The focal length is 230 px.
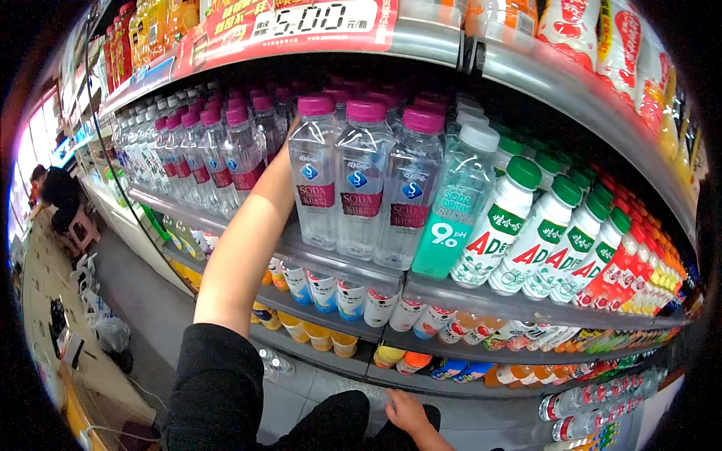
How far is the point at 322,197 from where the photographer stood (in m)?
0.27

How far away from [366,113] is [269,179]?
0.15 meters

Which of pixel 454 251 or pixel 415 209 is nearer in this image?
pixel 415 209

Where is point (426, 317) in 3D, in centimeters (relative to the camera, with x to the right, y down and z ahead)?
(14.4, 18.9, 47.5)

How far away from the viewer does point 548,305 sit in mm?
291

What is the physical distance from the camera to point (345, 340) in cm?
65.8

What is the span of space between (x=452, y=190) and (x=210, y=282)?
11.37 inches

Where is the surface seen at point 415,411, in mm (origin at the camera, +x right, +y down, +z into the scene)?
(124, 421, 412)

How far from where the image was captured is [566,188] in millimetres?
175

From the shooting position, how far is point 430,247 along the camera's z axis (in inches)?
10.99

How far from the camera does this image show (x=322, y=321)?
0.58 m

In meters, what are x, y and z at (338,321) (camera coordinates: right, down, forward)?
(-0.063, 0.233, 0.572)

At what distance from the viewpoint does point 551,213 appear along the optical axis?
0.20 m

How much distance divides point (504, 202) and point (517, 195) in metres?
0.02

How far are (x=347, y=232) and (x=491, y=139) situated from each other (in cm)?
22.2

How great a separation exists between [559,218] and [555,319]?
0.22m

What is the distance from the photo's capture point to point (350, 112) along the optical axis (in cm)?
19.9

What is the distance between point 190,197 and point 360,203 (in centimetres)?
37.0

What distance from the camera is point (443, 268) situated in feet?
0.99
